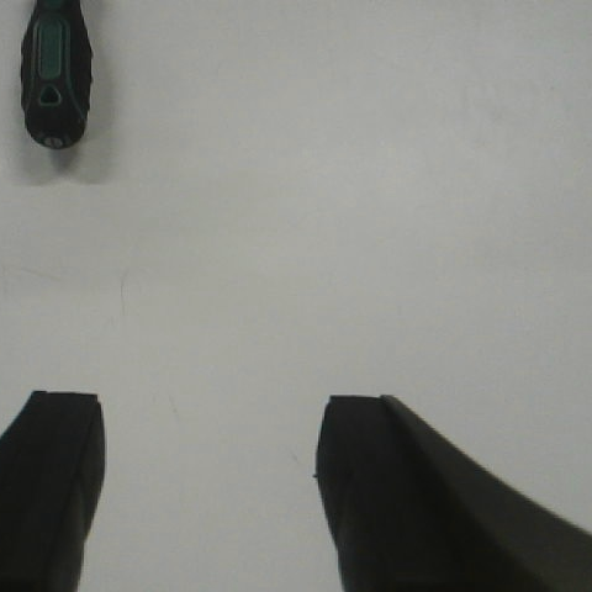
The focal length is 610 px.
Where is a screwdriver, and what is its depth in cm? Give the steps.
Pixel: (54, 48)
Edges: (21, 74), (90, 74)
Apparent size = 90 - 21 = 69 px
Real size ≈ 3.2 cm
Depth = focal length * real size / apparent size = 610 * 3.2 / 69 = 28.3 cm
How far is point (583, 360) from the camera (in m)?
0.256
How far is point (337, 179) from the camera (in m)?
0.286
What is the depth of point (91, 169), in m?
0.288
